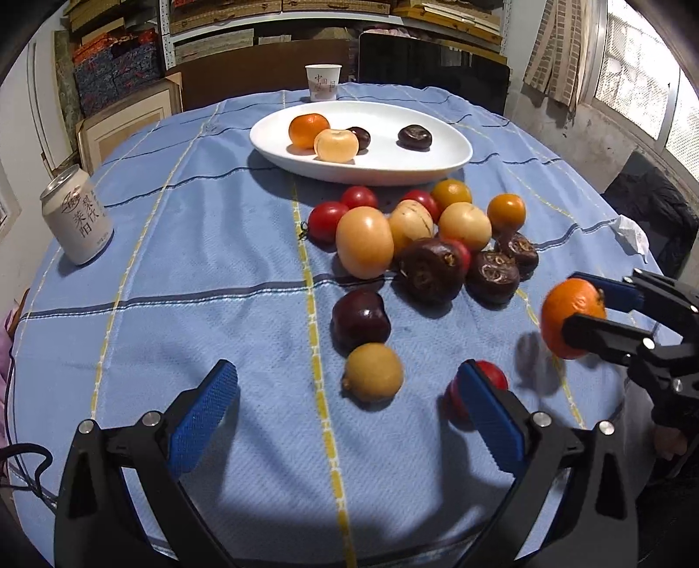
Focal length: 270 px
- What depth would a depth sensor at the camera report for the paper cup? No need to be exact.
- 41 cm
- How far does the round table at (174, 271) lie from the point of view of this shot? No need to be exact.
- 17 cm
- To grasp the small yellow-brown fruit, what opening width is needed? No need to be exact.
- 3 cm
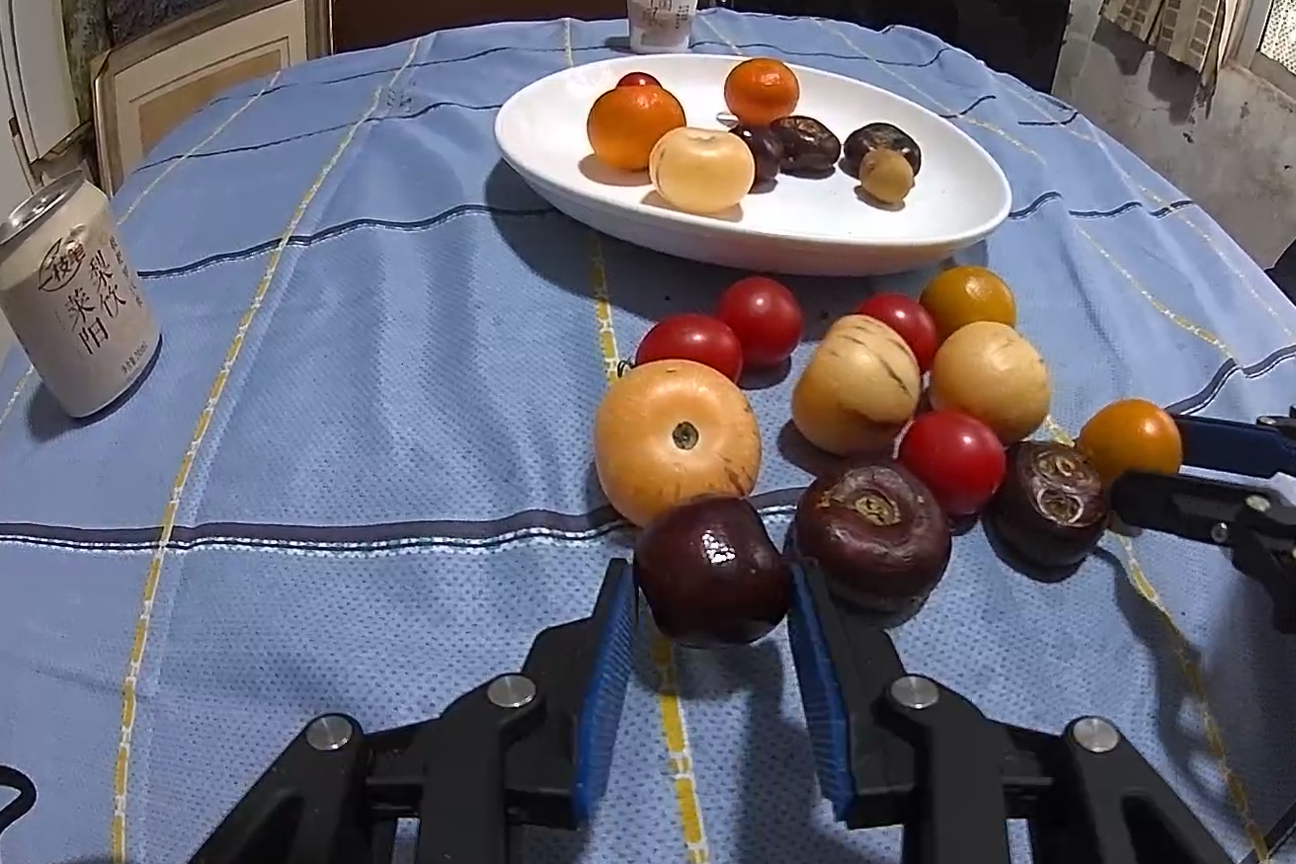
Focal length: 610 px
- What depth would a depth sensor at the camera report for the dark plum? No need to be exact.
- 11 cm
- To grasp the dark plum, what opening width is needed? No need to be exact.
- 3 cm
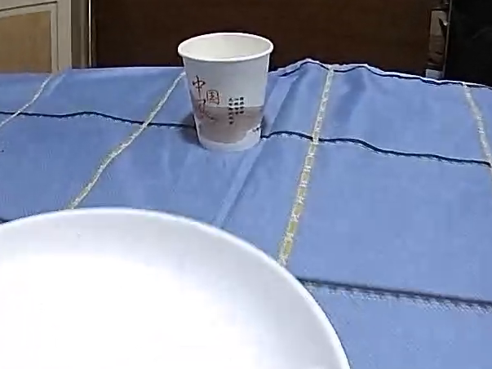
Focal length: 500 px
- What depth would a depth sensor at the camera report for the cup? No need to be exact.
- 36 cm
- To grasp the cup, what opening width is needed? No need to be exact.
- 6 cm
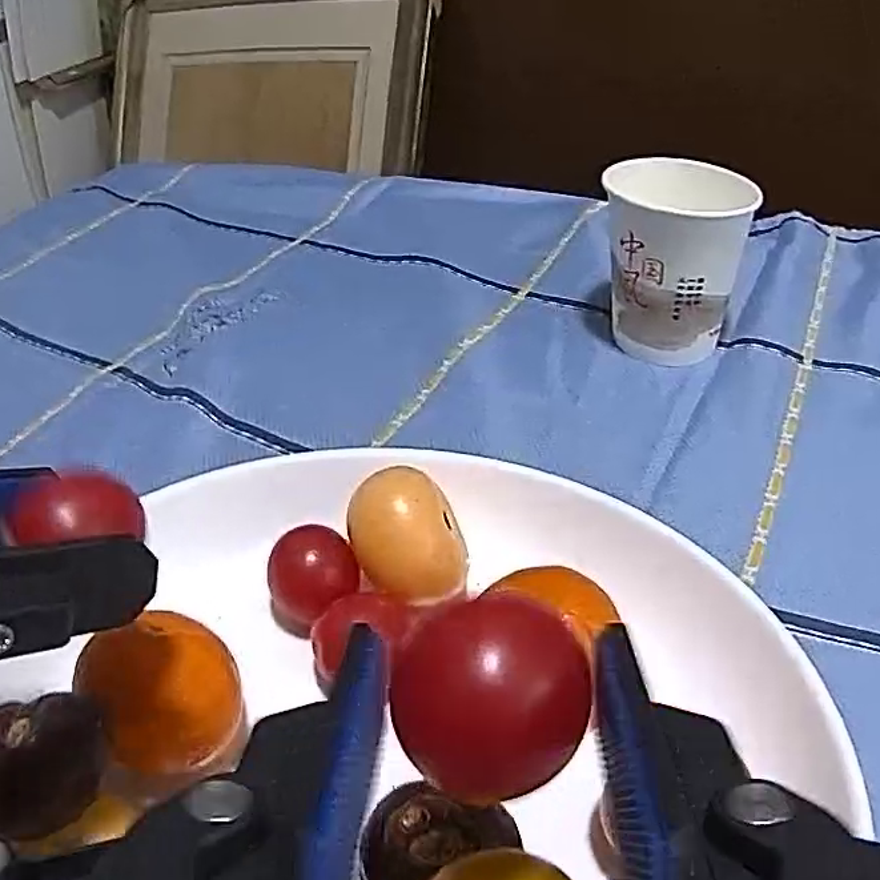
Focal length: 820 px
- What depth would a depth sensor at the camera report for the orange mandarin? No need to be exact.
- 19 cm
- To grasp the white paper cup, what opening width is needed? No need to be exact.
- 6 cm
